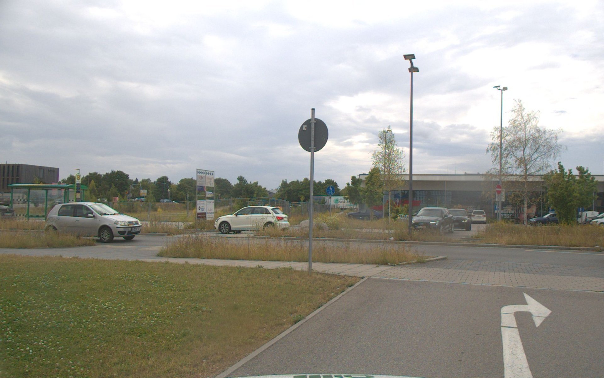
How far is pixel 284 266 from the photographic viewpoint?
11.0 metres

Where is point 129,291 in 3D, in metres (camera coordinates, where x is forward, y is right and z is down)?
(7.36, -2.57, 1.46)

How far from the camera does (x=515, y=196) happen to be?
3243cm

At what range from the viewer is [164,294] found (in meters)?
7.24

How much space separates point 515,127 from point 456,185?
45.6 metres

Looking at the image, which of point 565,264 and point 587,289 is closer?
point 587,289

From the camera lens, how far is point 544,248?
59.2 ft

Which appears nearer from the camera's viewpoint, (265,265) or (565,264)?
(265,265)

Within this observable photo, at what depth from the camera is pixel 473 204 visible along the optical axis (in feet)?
250

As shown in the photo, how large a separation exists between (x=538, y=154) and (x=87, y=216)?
1064 inches

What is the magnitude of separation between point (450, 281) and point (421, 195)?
70652 mm

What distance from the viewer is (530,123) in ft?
107

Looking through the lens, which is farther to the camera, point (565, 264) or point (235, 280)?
point (565, 264)

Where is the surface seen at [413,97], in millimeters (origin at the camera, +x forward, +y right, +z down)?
(21039, 4397, -3502)

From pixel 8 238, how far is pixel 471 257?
568 inches

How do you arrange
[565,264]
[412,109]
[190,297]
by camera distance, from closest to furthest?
1. [190,297]
2. [565,264]
3. [412,109]

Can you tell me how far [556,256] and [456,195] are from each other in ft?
206

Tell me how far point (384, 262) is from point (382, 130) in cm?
2474

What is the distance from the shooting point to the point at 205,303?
692 cm

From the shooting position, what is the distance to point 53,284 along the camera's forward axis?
24.9 ft

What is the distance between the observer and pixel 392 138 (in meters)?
35.3

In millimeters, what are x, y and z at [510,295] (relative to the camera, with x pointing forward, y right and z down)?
(7659, 3062, 1571)

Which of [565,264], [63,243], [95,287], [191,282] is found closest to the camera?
[95,287]
